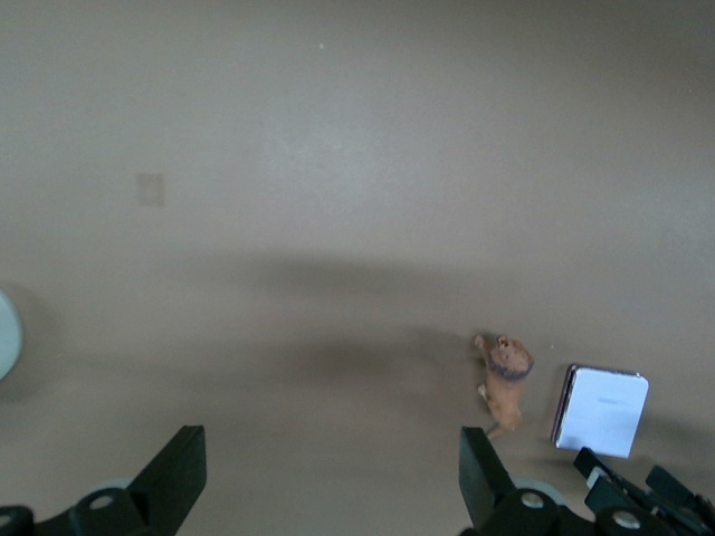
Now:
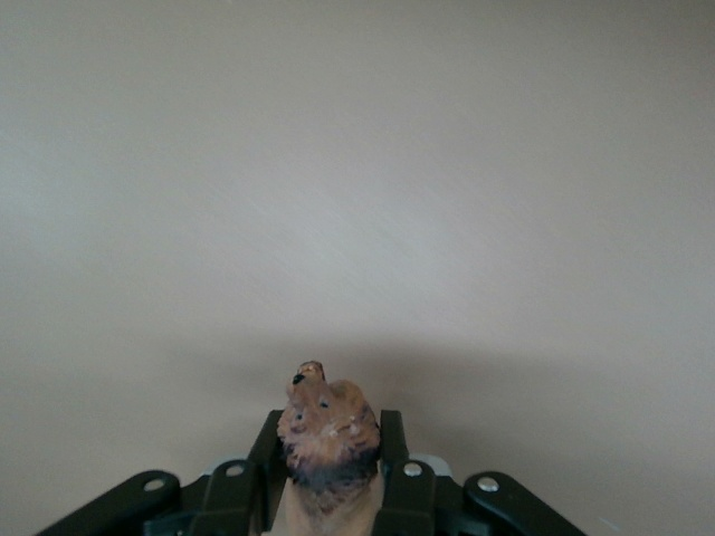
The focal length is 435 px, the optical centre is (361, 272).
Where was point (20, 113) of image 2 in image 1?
[201, 140]
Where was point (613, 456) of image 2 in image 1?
[558, 314]
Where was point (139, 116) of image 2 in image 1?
[280, 138]
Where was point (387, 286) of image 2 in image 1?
[439, 234]
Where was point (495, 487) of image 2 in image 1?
on the gripper
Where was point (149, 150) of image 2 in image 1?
[289, 160]
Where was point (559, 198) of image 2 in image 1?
[533, 178]
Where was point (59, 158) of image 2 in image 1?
[231, 168]
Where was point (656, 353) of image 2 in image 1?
[581, 260]
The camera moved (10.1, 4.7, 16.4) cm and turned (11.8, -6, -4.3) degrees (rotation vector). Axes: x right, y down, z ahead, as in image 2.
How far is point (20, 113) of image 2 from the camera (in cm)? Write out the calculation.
Match in image 1: (201, 140)
Lens distortion: small
With the camera's turn undone = (201, 140) rotated by (-11.8, 6, 4.3) degrees = (263, 227)
Disparity in x = 263 - 20 = 243 px
Pixels from centre = 263 - 361 = -98 px
Depth = (focal length * move right - pixels from centre * move ahead) / disparity = (435 * 10.1 - (-98) * 16.4) / 243 = (4393.5 - (-1607.2)) / 243 = 6000.7 / 243 = 24.7 cm
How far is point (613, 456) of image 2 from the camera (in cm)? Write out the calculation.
Match in image 1: (558, 314)
Lens distortion: small
With the camera's turn undone = (558, 314) rotated by (-11.8, 6, 4.3) degrees = (619, 431)
Disparity in y = 431 - 456 = -25 px
Pixels from centre = 431 - 272 = 159 px
Depth = (focal length * move down - pixels from centre * move ahead) / disparity = (435 * 4.7 - 159 * 16.4) / (-25) = (2044.5 - 2607.6) / (-25) = -563.1 / (-25) = 22.5 cm
